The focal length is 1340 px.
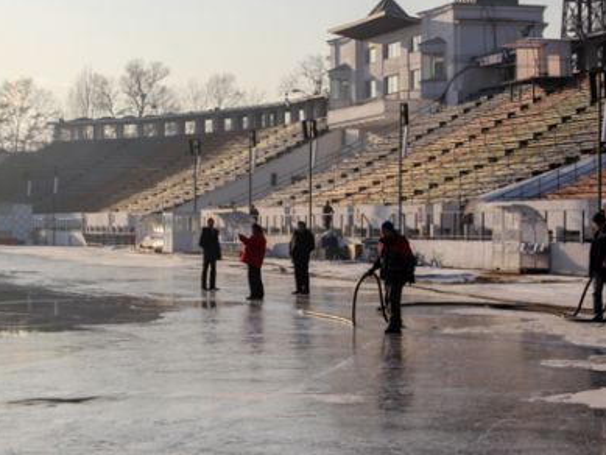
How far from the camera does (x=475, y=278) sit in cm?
4039

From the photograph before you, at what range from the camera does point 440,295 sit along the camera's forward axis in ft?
108

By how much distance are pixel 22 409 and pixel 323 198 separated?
61864 millimetres

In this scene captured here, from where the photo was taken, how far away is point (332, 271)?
46.6 m

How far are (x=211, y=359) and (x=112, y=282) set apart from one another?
22.8m

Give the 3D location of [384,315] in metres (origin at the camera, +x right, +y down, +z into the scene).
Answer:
(1.39, 1.51, 22.92)

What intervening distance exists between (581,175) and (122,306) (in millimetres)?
28765

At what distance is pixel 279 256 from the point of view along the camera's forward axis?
6558cm

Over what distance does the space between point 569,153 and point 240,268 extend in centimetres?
1596

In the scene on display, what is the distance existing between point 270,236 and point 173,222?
8942 millimetres

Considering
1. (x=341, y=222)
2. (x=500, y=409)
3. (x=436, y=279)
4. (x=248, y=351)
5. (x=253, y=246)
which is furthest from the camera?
(x=341, y=222)

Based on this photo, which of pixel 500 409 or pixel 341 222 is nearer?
pixel 500 409

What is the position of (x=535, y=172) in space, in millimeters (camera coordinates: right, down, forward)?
(9860, -2348, 56562)

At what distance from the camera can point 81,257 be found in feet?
219

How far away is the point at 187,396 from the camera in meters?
13.4

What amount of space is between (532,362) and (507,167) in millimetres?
44447

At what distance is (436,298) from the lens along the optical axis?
31403mm

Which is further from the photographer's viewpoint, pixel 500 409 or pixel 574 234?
pixel 574 234

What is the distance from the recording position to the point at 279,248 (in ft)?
218

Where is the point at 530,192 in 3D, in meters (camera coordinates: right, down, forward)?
(9.00, -1.39, 52.72)

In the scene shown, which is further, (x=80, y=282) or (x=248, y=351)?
(x=80, y=282)

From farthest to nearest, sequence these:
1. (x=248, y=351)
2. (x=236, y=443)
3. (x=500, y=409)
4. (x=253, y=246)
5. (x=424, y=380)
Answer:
(x=253, y=246) → (x=248, y=351) → (x=424, y=380) → (x=500, y=409) → (x=236, y=443)

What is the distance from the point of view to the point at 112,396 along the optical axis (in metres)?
13.4
